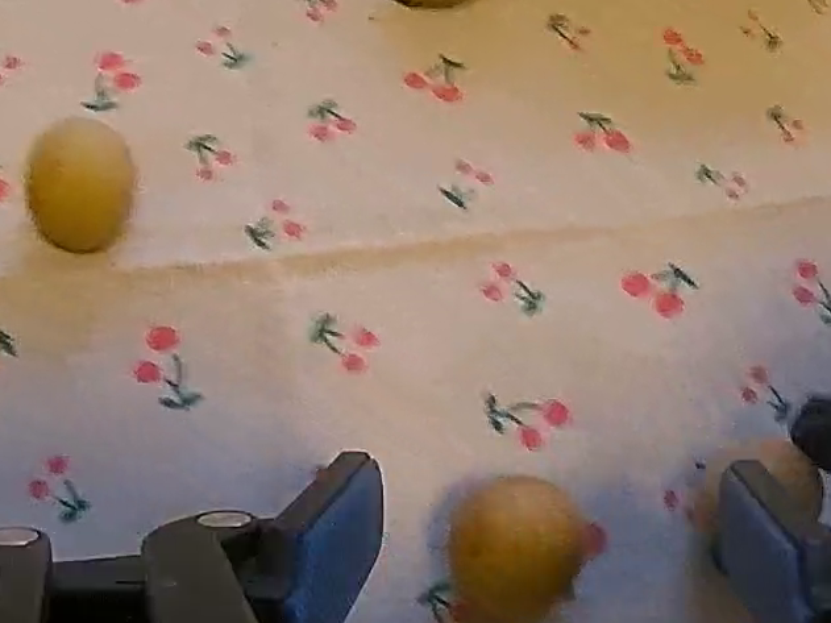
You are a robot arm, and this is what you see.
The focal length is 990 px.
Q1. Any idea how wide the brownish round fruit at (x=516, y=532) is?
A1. 0.025 m

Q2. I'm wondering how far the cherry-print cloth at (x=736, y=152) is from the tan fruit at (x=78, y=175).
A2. 0.164 m

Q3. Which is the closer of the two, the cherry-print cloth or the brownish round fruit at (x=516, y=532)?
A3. The brownish round fruit

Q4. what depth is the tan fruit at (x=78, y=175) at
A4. 0.185 m

